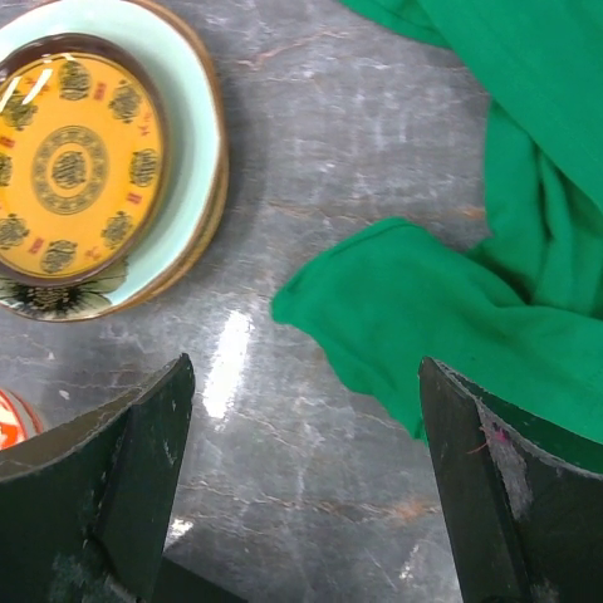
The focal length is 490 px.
* **the yellow-gold patterned plate at x=60, y=145 depth:** 30 cm
* **end effector lateral offset to the yellow-gold patterned plate at x=60, y=145:** left by 15 cm
* **the green cloth at x=578, y=314 offset from the jaw tips along pointing direction:** 6 cm
